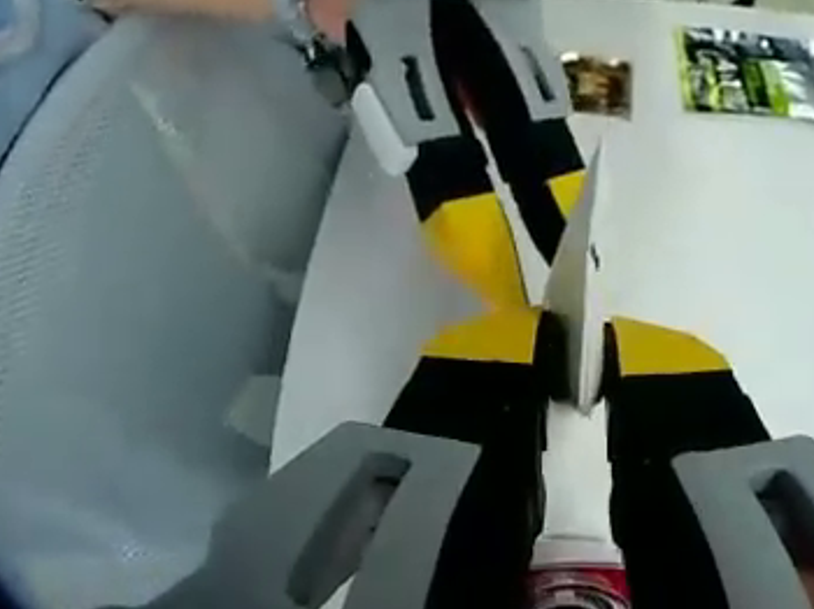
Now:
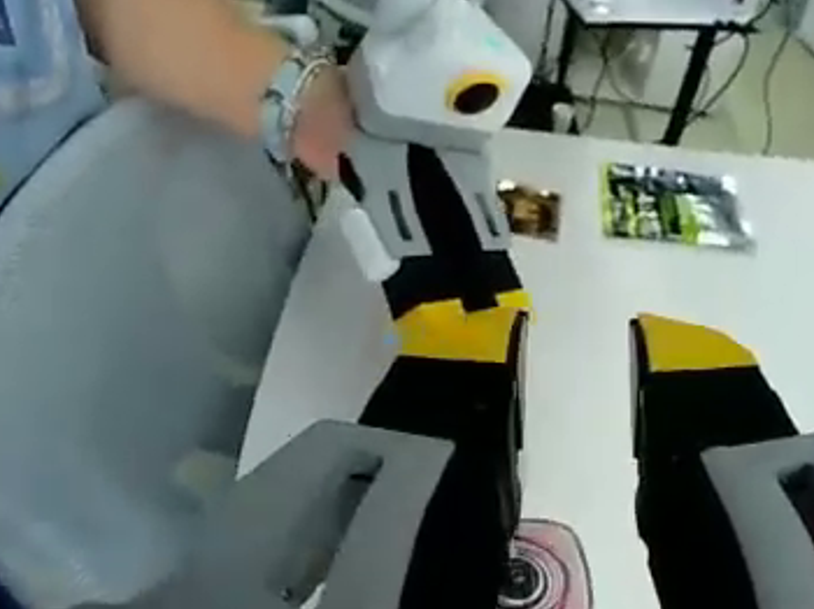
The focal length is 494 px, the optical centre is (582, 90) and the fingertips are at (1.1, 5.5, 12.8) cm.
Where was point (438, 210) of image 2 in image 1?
[471, 74]
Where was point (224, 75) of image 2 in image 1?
out of view
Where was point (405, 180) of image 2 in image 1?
[427, 41]
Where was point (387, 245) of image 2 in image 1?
[400, 128]
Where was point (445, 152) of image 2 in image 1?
[482, 0]
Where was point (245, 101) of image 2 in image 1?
out of view
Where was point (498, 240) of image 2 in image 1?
[553, 106]
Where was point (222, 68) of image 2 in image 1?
out of view
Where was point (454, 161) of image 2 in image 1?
[494, 10]
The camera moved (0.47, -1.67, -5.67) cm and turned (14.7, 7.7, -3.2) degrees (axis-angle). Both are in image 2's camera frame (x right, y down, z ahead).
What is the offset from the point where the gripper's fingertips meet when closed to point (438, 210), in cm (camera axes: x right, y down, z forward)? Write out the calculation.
Match in image 1: (471, 74)
Lens distortion: too large to triangulate
Depth by eye ≈ 23.9 cm
Right of the camera ≈ -7.4 cm
Down from the camera ≈ 6.1 cm
Offset = (right, down, depth) − fingertips = (-7.4, 6.1, 23.9) − (1.1, 5.5, 12.8) = (-8.5, 0.6, 11.1) cm
Between the fingers? no
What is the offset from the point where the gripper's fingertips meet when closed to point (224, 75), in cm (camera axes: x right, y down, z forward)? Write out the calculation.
Match in image 1: out of view, so can't triangulate
Depth by eye ≈ 24.3 cm
Right of the camera ≈ -21.9 cm
Down from the camera ≈ -0.9 cm
Offset = (right, down, depth) − fingertips = (-21.9, -0.9, 24.3) − (1.1, 5.5, 12.8) = (-23.0, -6.4, 11.5) cm
Between the fingers? no
